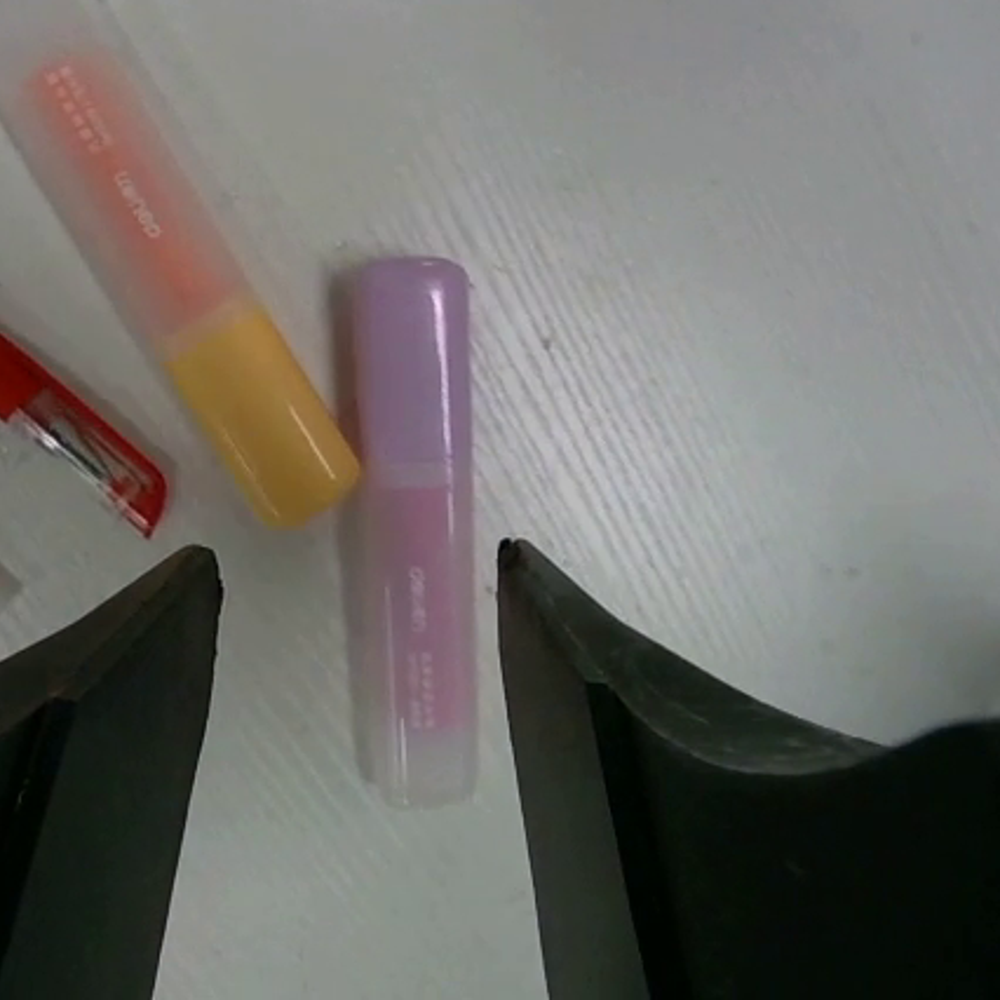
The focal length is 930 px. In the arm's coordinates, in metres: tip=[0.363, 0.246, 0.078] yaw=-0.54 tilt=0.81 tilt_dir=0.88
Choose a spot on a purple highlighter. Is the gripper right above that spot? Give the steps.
Purple highlighter: pixel (409, 296)
Spot straight below the gripper: (329, 514)
Error right in the picture ≈ 0.016 m
Error up in the picture ≈ 0.046 m
Picture right, in the arm's axes = (cos(yaw), sin(yaw)) = (cos(-0.54), sin(-0.54)) = (0.858, -0.514)
Picture up, in the arm's axes = (-sin(yaw), cos(yaw)) = (0.514, 0.858)
Move = error right × picture right + error up × picture up = 0.016 × (0.858, -0.514) + 0.046 × (0.514, 0.858) = (0.037, 0.031) m
Target = tip + move = (0.363, 0.246) + (0.037, 0.031) = (0.400, 0.277) m
Length of the move = √(0.037² + 0.031²) = 0.048 m
Lined up (within 0.02 m)? 0.048 ≥ 0.02, so no
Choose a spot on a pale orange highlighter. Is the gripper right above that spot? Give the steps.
Pale orange highlighter: pixel (48, 59)
Spot straight below the gripper: (329, 514)
Error right in the picture ≈ -0.055 m
Error up in the picture ≈ 0.093 m
Picture right, in the arm's axes = (cos(yaw), sin(yaw)) = (cos(-0.54), sin(-0.54)) = (0.858, -0.514)
Picture up, in the arm's axes = (-sin(yaw), cos(yaw)) = (0.514, 0.858)
Move = error right × picture right + error up × picture up = -0.055 × (0.858, -0.514) + 0.093 × (0.514, 0.858) = (0.001, 0.108) m
Target = tip + move = (0.363, 0.246) + (0.001, 0.108) = (0.364, 0.354) m
Length of the move = √(0.001² + 0.108²) = 0.108 m
Lined up (within 0.02 m)? 0.108 ≥ 0.02, so no
